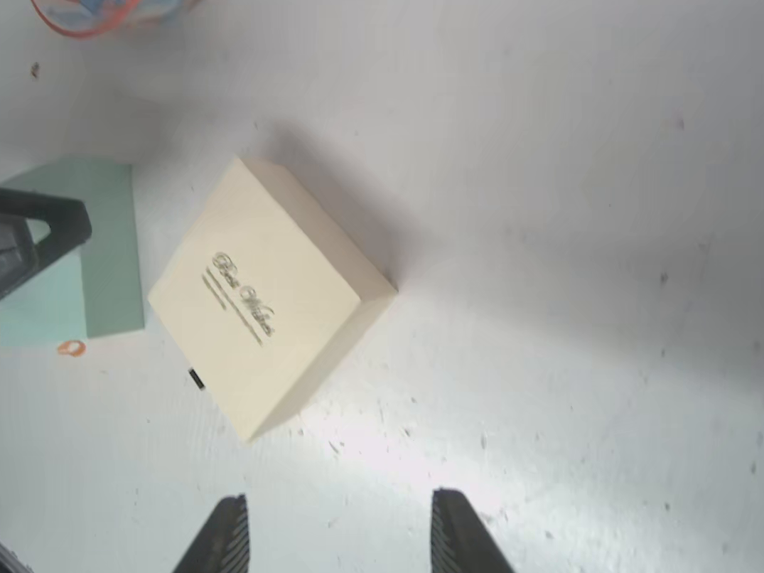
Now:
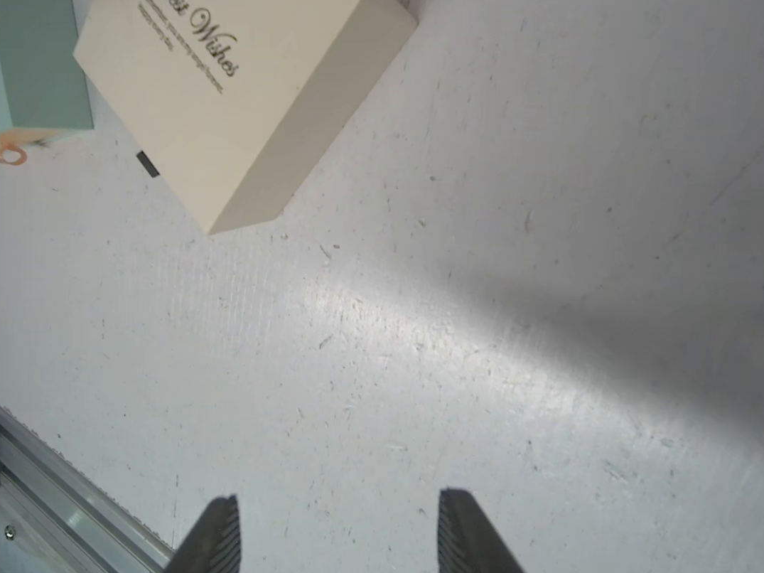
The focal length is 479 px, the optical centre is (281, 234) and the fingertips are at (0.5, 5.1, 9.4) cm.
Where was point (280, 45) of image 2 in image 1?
[305, 321]
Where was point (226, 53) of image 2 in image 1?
[266, 320]
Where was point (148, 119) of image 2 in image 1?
[203, 352]
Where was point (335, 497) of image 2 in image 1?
out of view
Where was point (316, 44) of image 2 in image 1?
[329, 325]
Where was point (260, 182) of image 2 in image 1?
[284, 401]
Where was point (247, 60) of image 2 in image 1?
[280, 329]
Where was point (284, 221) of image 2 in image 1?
[300, 420]
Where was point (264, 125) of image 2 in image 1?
[293, 372]
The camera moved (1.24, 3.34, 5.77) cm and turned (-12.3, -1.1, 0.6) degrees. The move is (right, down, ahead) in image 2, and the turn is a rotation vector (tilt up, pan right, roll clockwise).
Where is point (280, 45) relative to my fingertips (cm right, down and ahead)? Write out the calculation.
Match in image 1: (305, 321)
Lens distortion: small, but non-square pixels can throw off triangulation
Estimated depth ≈ 12.0 cm
Right of the camera ≈ 0.0 cm
Down from the camera ≈ -4.4 cm
From the fingertips = (right, down, depth) - fingertips = (0.0, -4.4, 12.0) - (0.5, 5.1, 9.4) = (-0.5, -9.5, 2.6) cm
Between the fingers? no
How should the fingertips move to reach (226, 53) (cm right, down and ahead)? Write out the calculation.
Match in image 1: (266, 320)
Lens distortion: small, but non-square pixels can throw off triangulation
Estimated depth ≈ 12.9 cm
Right of the camera ≈ -1.5 cm
Down from the camera ≈ -4.5 cm
From the fingertips = (right, down, depth) - fingertips = (-1.5, -4.5, 12.9) - (0.5, 5.1, 9.4) = (-2.0, -9.6, 3.5) cm
Between the fingers? no
